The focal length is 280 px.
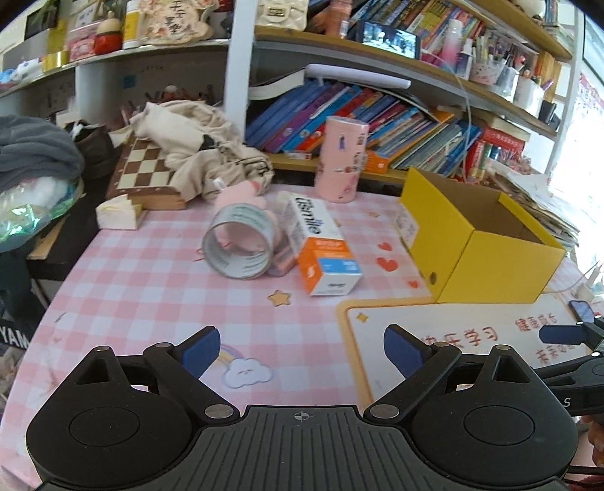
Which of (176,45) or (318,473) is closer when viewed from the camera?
(318,473)

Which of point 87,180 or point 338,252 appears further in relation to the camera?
point 87,180

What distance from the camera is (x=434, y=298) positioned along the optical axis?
358 mm

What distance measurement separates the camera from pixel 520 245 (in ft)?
0.970

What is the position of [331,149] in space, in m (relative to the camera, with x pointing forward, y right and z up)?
(0.499, 0.053, 0.208)

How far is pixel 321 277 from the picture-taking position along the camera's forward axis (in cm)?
30.1

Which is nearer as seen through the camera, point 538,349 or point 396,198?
point 538,349

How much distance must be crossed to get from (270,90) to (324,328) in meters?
0.480

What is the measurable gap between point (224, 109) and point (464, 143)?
2.099 feet

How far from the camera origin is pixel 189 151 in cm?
42.9

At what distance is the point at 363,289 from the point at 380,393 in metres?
0.147

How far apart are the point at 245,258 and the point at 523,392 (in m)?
0.347

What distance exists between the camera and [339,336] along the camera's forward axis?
29.3 cm

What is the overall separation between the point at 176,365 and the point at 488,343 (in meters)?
0.369

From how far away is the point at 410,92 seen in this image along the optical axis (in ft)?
2.199

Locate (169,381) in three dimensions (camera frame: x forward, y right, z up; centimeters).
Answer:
(7.0, -3.9, -3.5)

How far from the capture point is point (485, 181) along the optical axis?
0.708 m

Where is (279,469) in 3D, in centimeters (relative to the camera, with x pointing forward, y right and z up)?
(4.3, -0.4, -3.9)

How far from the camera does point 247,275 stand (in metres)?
0.342

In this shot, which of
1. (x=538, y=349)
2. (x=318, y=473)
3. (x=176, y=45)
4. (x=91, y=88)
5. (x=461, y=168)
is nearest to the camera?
(x=318, y=473)

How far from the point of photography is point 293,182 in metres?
0.660

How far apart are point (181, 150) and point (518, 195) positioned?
73.8 cm

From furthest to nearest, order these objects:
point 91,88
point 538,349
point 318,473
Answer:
point 91,88
point 538,349
point 318,473
